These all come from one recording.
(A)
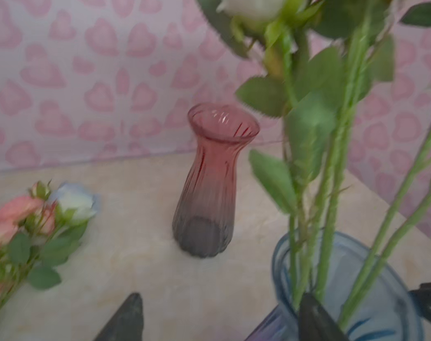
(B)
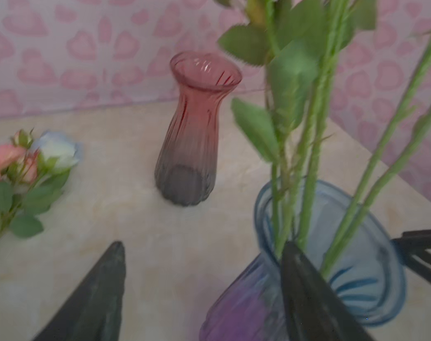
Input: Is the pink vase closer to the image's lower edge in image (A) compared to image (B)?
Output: Yes.
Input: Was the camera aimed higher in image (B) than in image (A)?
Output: No.
